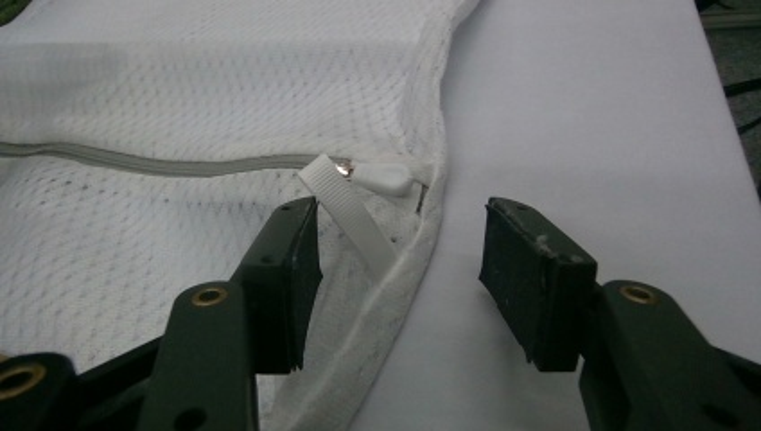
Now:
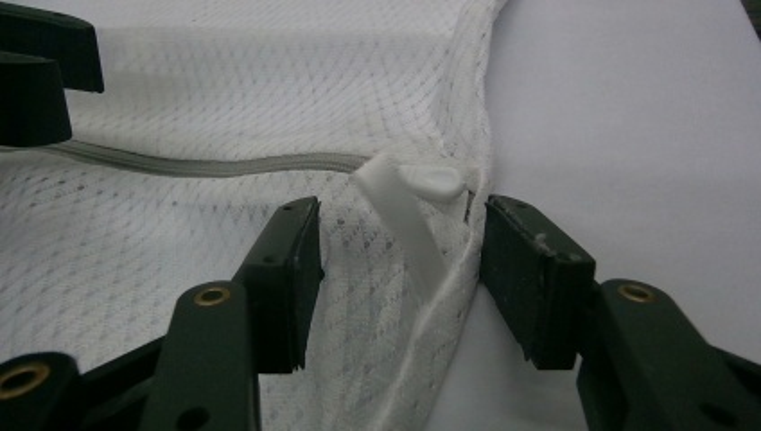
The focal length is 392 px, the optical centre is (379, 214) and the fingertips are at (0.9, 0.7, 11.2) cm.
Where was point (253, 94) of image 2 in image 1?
[240, 100]
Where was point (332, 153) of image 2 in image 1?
[302, 153]
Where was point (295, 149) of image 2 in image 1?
[271, 150]
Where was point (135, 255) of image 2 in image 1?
[130, 246]
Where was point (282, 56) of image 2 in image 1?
[266, 65]
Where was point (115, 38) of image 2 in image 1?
[118, 52]
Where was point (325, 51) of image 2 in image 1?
[305, 59]
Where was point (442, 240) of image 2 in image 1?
[392, 230]
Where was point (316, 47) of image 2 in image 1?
[297, 56]
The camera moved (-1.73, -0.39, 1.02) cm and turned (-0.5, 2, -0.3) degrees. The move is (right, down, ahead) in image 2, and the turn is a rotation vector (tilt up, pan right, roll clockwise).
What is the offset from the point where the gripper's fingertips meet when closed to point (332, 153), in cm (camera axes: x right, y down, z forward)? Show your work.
Same point in image 1: (302, 153)
Lens distortion: small
With the camera's turn undone = (302, 153) rotated by (0.5, -2, 0.3) degrees = (288, 149)
Parallax in x = 288 - 332 = -44 px
Pixels from centre = 288 - 379 = -91 px
Depth = (focal length * move right - pixels from centre * move ahead) / parallax = (392 * (-1.73) - (-91) * 1.02) / (-44) = (-678.16 - (-92.82)) / (-44) = -585.34 / (-44) = 13.3 cm
Right of the camera = (x - centre x) * depth / focal length = (332 - 379) * 13.3 / 392 = -1.6 cm
Down from the camera = (y - centre y) * depth / focal length = (153 - 214) * 13.3 / 392 = -2.1 cm
Offset = (right, down, depth) - fingertips = (-1.6, -2.1, 13.3) - (0.9, 0.7, 11.2) = (-2.5, -2.8, 2.1) cm
Would the fingertips close on that exact spot? no
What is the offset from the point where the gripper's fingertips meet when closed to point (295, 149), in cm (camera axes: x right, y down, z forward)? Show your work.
Same point in image 1: (271, 150)
Lens distortion: small
With the camera's turn undone = (271, 150) rotated by (0.5, -2, 0.3) degrees = (256, 145)
Parallax in x = 256 - 295 = -39 px
Pixels from centre = 256 - 379 = -123 px
Depth = (focal length * move right - pixels from centre * move ahead) / parallax = (392 * (-1.73) - (-123) * 1.02) / (-39) = (-678.16 - (-125.46)) / (-39) = -552.7 / (-39) = 14.2 cm
Right of the camera = (x - centre x) * depth / focal length = (295 - 379) * 14.2 / 392 = -3.0 cm
Down from the camera = (y - centre y) * depth / focal length = (149 - 214) * 14.2 / 392 = -2.4 cm
Offset = (right, down, depth) - fingertips = (-3.0, -2.4, 14.2) - (0.9, 0.7, 11.2) = (-3.9, -3.1, 3.0) cm
Would the fingertips close on that exact spot? no
